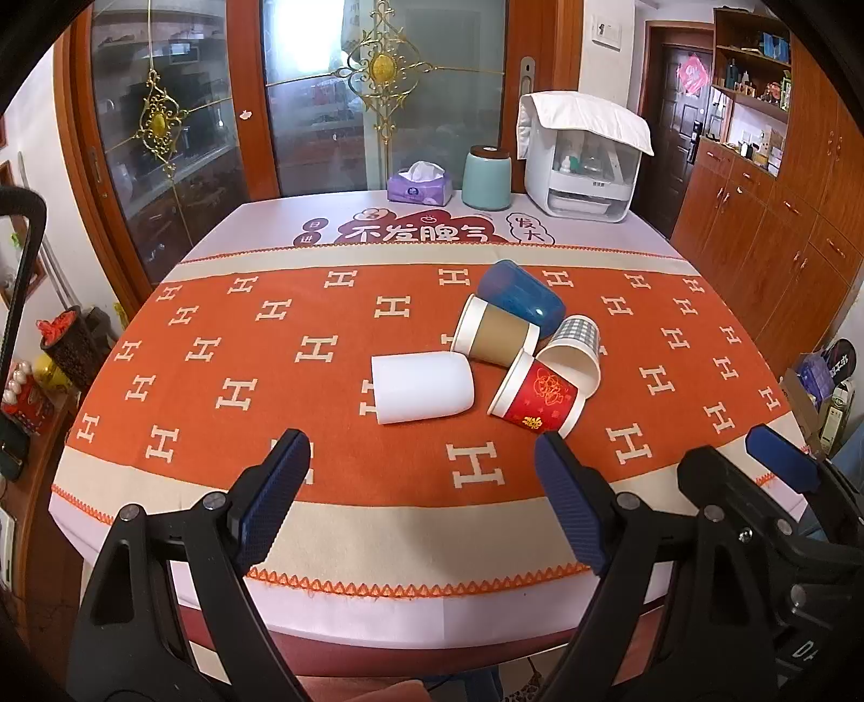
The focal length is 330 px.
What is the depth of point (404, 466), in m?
0.302
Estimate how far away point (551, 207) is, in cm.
73.5
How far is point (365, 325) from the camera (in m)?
0.448
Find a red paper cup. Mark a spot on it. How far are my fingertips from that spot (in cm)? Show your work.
Where the fingertips would meet: pixel (424, 430), depth ≈ 13.1 cm
Red paper cup: pixel (535, 398), depth ≈ 29.4 cm
Forward = object depth - fingertip depth = 29.4 - 13.1 = 16.3 cm
Right of the fingertips ≈ 10.3 cm
Down from the fingertips ≈ 1.6 cm
Straight-line distance = sqrt(forward^2 + right^2 + down^2) = sqrt(16.3^2 + 10.3^2 + 1.6^2) = 19.3 cm
